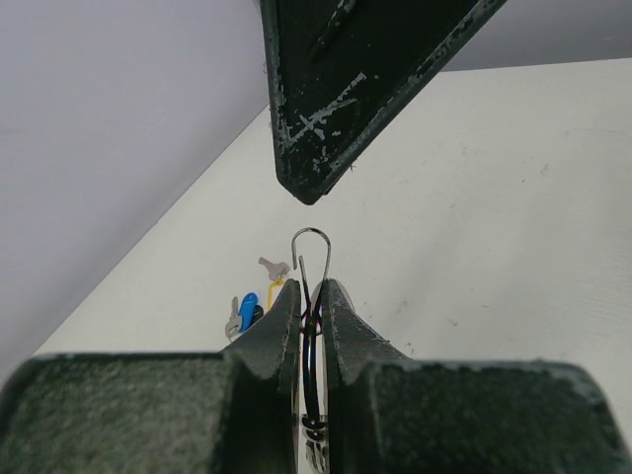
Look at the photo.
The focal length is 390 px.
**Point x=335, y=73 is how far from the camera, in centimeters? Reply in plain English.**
The distance from the camera to point x=335, y=73 is 9.0cm.

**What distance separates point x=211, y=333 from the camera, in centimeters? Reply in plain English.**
The range from the camera to point x=211, y=333 is 43.7cm.

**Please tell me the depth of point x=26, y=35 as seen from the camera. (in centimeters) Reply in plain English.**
The depth at point x=26, y=35 is 49.5cm.

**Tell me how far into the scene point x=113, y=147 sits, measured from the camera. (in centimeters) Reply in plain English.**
The distance between the lens and point x=113, y=147 is 60.2cm.

